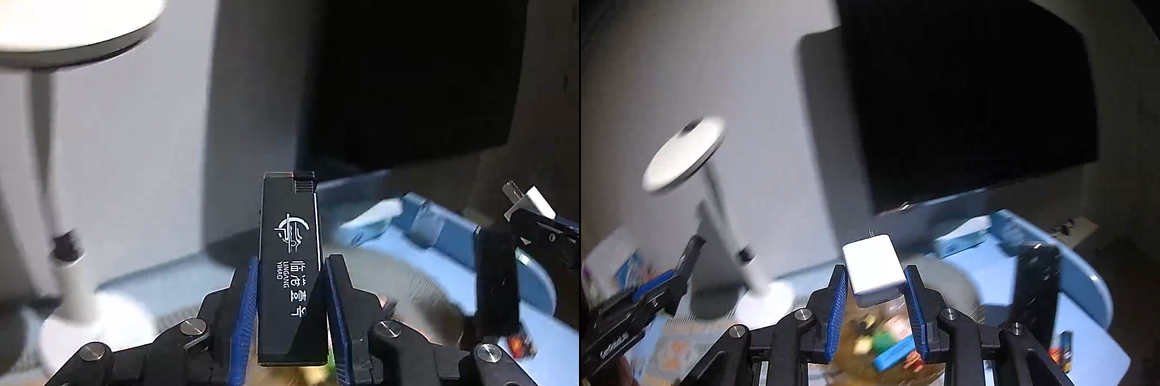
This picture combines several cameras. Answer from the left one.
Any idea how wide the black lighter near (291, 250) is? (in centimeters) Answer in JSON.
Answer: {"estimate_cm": 2.3}
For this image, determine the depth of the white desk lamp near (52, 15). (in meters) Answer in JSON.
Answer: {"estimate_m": 0.129}
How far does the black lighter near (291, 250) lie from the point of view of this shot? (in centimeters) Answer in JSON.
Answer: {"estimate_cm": 12.5}
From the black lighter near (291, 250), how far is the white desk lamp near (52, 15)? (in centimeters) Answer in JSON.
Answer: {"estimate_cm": 16.9}
